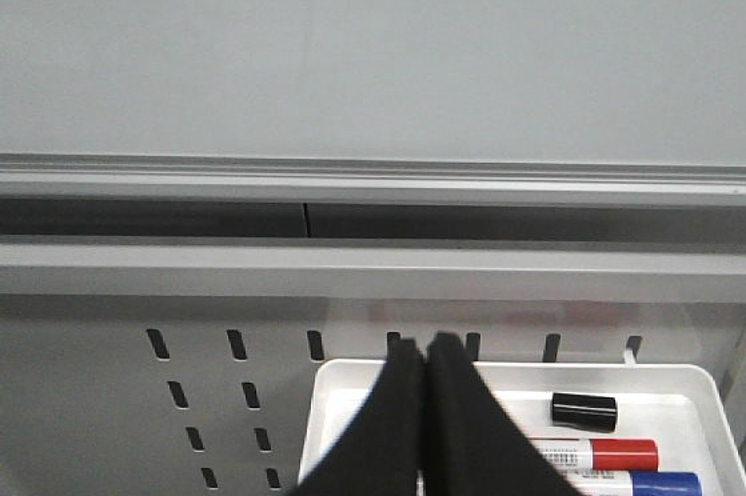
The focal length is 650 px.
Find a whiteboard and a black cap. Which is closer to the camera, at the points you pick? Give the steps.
Whiteboard: at (611, 35), depth: about 22.4 cm
Black cap: at (574, 410), depth: about 33.6 cm
Depths: 22.4 < 33.6
Answer: whiteboard
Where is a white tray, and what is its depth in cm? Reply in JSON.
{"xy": [669, 403], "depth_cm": 34.4}
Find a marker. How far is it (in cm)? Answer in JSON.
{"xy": [606, 488], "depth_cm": 30.4}
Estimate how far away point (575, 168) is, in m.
0.258
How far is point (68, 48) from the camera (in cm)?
22.8
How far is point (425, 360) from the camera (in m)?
0.103
